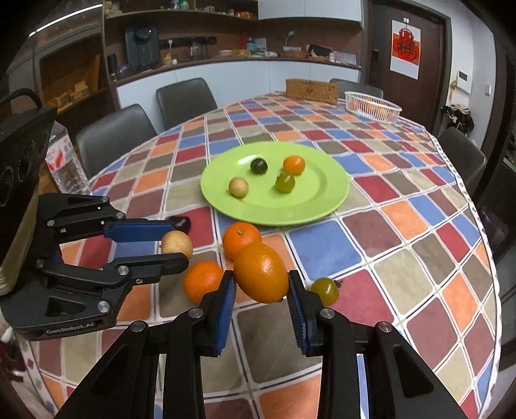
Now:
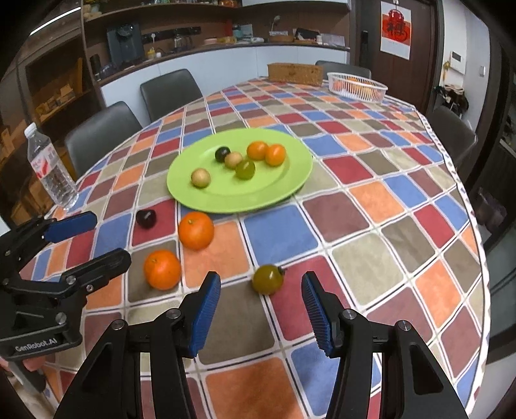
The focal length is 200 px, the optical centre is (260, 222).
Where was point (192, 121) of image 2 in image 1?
[215, 130]
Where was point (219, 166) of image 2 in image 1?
[255, 177]
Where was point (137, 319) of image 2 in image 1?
hidden
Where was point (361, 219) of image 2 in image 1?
[394, 236]
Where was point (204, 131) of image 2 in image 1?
[231, 140]
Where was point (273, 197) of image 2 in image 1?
[318, 212]
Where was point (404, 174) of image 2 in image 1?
[425, 194]
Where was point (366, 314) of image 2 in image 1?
[406, 323]
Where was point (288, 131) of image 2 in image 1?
[317, 147]
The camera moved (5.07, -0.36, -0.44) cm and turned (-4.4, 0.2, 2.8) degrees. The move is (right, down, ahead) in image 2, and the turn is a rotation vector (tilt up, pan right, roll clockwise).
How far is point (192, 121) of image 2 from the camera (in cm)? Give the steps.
In image 1: (215, 130)
Lens distortion: too large to triangulate
Depth ≈ 47.3 cm
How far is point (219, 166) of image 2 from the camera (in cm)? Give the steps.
In image 1: (255, 177)
Lens distortion: small
Corrected for the turn = (255, 177) rotated by (4.4, -0.2, -2.8) degrees = (252, 161)
Shift in x = 252 - 219 = 33 px
Pixels from centre = 252 - 260 = -8 px
Depth = (focal length × move right - pixels from centre × move ahead) / shift = (200 × 5.07 - (-8) × (-0.44)) / 33 = (1014 - 3.52) / 33 = 1010.48 / 33 = 30.6 cm
